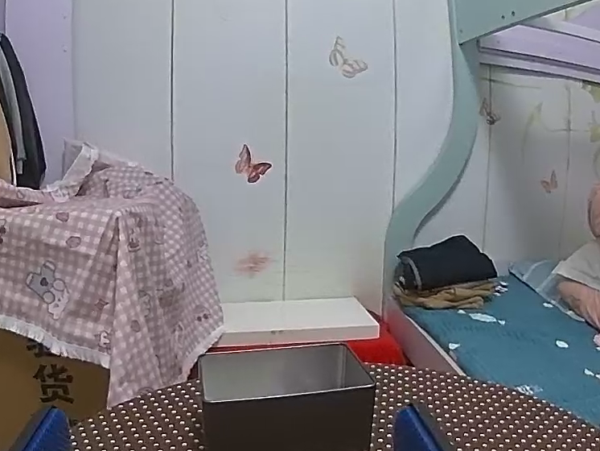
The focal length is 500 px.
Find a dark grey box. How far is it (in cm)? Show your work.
Location: (283, 406)
Edge pixels: (201, 413), (374, 399)
Size in the image = √((374 - 201)² + (413 - 399)²) = 174 px
Real size ≈ 14.3 cm
Distance from the camera = focal length × real size / size in the image = 500 × 14.3 / 174 = 41.1 cm
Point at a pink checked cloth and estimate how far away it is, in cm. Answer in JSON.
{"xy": [96, 264], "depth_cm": 100.0}
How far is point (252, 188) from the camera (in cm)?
176.7
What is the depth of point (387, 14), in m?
1.591
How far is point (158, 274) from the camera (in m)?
1.216
